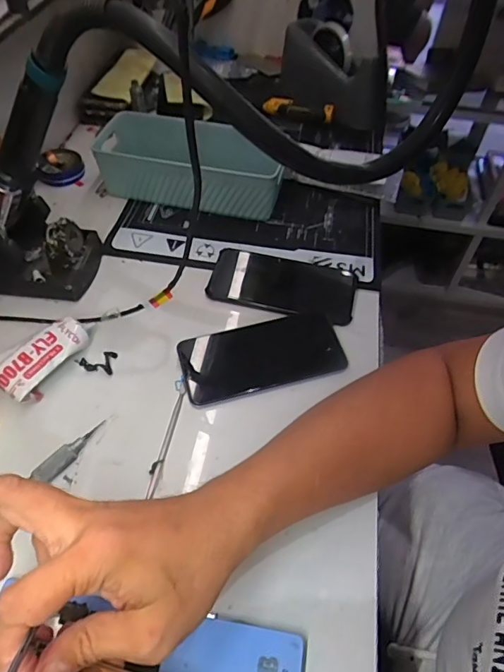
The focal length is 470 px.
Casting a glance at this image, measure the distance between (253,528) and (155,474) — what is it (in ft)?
0.489

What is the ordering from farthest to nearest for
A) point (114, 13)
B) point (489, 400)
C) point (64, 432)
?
point (64, 432)
point (489, 400)
point (114, 13)

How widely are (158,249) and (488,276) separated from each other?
134.5cm

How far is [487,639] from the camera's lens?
348mm

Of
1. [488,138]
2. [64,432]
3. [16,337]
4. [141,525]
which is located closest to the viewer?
[141,525]

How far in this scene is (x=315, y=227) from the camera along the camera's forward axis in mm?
617

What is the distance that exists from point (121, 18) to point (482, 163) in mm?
1370

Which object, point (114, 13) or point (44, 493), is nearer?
point (44, 493)

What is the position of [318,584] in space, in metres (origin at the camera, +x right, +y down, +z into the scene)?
(0.051, 0.192, 0.361)

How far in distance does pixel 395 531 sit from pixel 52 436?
400 mm

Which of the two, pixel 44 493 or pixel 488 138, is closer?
pixel 44 493

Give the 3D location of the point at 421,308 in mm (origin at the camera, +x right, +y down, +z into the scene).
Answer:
(567, -91, 1573)

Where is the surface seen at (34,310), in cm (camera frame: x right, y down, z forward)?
(-24.0, -2.8, 51.8)

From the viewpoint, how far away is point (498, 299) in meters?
1.632

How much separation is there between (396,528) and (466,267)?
3.987 ft

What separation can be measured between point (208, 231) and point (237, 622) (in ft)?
1.403

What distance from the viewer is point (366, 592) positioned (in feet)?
1.178

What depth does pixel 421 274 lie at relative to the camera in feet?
5.322

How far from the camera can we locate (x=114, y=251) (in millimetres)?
579

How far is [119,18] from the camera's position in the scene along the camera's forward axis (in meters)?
0.314

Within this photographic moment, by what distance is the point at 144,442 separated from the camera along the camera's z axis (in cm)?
43.3

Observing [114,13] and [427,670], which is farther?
[427,670]

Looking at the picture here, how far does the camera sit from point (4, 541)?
10.52 inches
